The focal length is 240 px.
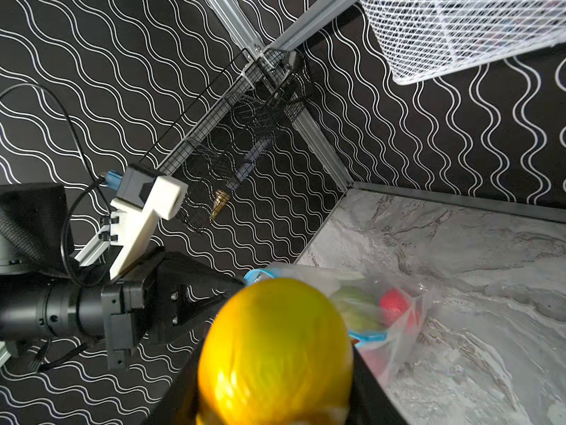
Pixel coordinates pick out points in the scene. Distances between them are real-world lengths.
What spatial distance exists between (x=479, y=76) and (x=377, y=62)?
0.147 m

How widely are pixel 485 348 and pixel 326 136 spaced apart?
1.694 feet

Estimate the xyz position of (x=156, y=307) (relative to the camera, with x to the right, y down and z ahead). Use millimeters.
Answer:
(-110, 77, 202)

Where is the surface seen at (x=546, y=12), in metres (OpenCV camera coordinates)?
(0.155, -0.111, 0.146)

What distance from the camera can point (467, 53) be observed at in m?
0.185

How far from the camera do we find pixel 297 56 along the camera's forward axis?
0.418 metres

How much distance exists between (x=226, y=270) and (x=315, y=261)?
0.233 meters

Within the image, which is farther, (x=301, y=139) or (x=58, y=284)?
(x=301, y=139)

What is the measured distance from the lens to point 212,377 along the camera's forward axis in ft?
0.208

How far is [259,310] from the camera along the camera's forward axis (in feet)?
0.228

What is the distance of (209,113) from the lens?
1.642 feet

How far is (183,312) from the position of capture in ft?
0.723

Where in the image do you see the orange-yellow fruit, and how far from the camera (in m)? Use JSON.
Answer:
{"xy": [274, 350], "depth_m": 0.063}

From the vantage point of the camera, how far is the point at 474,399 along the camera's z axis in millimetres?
303

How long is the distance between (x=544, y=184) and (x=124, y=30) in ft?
2.462

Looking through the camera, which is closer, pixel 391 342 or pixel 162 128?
pixel 391 342

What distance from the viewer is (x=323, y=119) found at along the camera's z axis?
61.1 cm

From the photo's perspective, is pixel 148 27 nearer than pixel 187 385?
No
